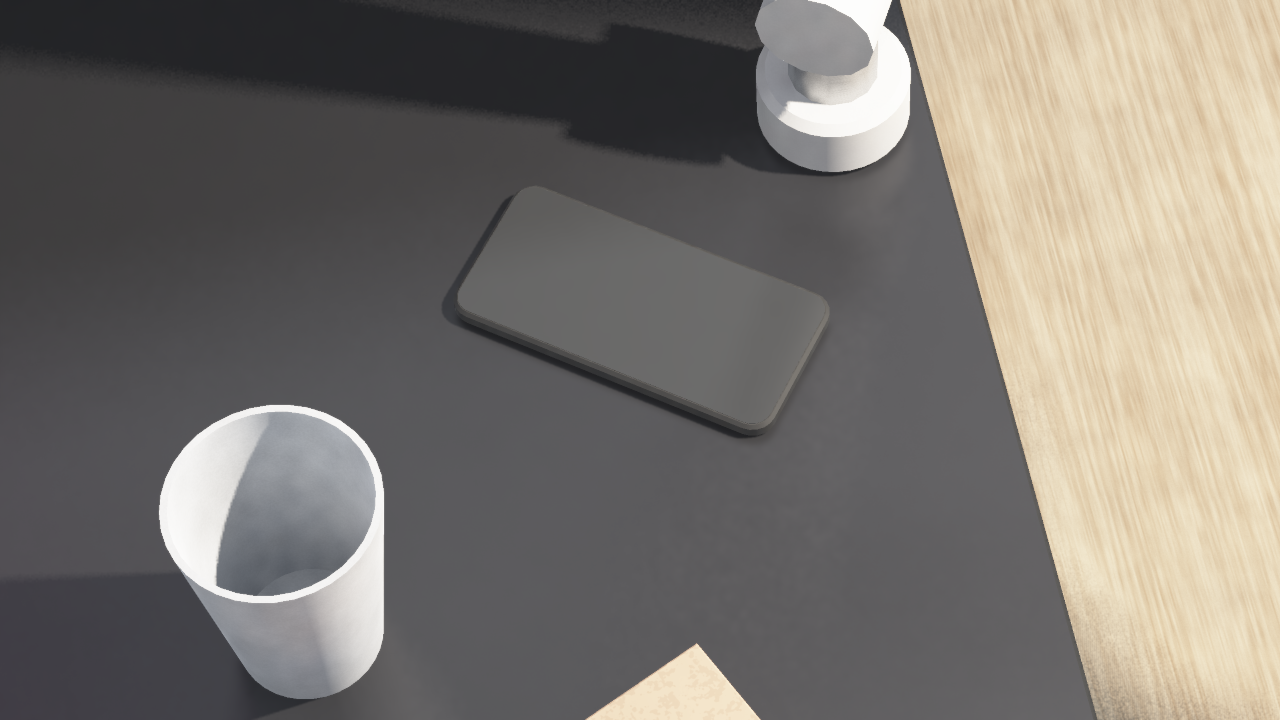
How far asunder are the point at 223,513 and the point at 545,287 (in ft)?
0.635

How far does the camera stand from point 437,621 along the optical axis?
140.8cm

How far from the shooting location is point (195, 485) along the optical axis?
52.67 inches

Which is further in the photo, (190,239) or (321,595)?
(190,239)

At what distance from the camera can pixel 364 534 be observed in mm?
1372

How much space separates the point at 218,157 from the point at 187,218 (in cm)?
3.4

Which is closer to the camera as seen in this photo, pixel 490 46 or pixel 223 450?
pixel 223 450

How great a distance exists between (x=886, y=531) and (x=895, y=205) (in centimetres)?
16.2

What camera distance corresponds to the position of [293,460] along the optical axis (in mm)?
1358

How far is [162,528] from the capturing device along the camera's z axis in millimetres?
1308

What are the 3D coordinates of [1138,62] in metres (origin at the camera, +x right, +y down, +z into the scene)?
(0.354, -0.211, 2.421)

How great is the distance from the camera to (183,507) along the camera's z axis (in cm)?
133.2

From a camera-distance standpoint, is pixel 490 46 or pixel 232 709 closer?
pixel 232 709

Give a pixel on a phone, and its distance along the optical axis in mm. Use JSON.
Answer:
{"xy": [643, 309], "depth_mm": 1471}

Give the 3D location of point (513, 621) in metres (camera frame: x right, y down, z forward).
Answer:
(-0.052, 0.108, 1.406)

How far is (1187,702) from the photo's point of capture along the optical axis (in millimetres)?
2165

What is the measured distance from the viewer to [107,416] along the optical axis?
1.466 m

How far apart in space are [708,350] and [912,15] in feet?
3.402
